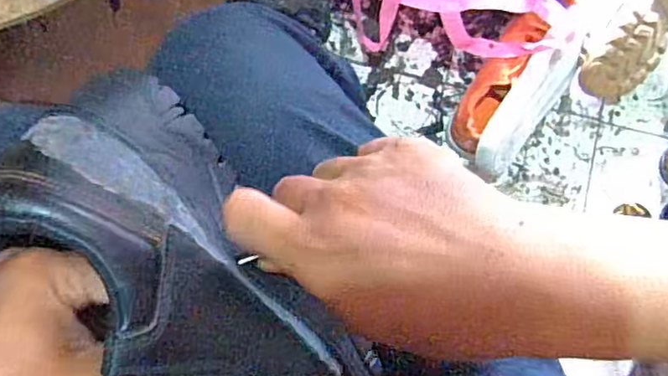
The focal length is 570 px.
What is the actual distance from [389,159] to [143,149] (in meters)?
0.118

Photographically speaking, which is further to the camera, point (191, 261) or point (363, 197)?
point (191, 261)

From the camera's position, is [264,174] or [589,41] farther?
[589,41]

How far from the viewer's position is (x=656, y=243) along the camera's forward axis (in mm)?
624

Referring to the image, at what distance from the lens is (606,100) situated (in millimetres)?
872

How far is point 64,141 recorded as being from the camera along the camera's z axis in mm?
259

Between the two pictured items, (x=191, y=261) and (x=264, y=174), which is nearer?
(x=191, y=261)

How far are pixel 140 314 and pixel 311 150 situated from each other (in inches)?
4.81

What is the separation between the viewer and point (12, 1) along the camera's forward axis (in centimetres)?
49.1

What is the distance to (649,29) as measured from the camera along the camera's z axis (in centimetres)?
79.7

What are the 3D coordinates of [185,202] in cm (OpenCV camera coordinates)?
(-7.2, 0.6, 27.8)

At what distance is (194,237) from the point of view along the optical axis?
0.273 meters

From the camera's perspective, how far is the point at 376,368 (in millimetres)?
333

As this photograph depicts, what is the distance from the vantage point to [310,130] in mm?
315

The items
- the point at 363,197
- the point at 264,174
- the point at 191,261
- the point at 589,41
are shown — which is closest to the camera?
the point at 363,197

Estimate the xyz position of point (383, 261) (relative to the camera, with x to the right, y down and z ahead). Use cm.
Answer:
(2.0, 2.9, 23.1)

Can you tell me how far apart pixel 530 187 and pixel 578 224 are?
0.134 metres

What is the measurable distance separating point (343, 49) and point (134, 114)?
607mm

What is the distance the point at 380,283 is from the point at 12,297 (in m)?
0.157

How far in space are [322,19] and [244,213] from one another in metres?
0.657

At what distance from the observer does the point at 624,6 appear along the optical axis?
0.811 meters

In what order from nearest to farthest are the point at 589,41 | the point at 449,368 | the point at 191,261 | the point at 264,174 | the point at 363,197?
the point at 363,197 < the point at 191,261 < the point at 264,174 < the point at 449,368 < the point at 589,41

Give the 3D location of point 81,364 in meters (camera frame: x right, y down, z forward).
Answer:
(-0.112, 0.078, 0.260)
